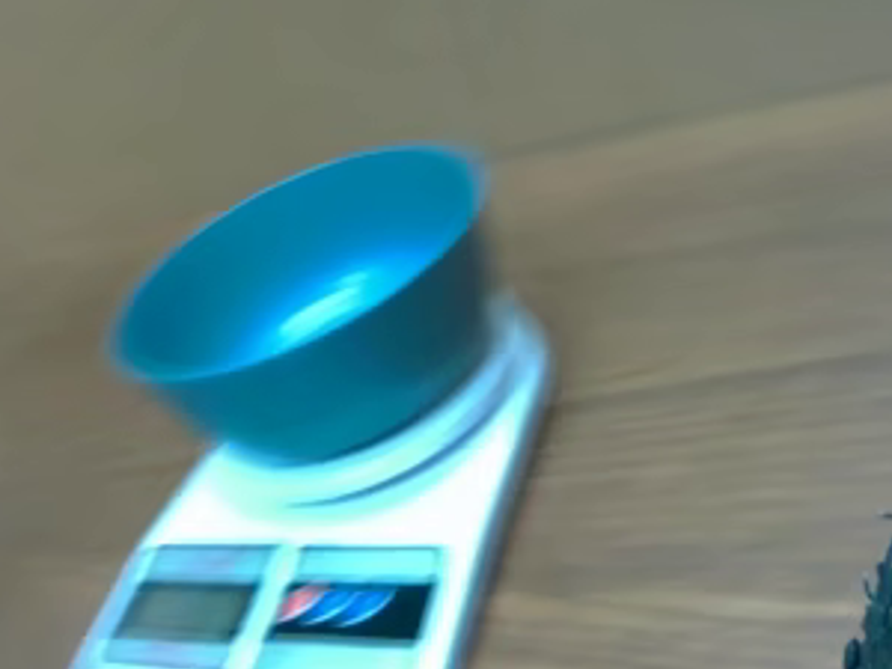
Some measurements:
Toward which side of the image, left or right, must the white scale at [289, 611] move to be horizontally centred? right
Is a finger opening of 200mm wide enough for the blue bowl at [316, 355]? Yes.
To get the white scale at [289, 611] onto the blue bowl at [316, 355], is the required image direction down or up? up
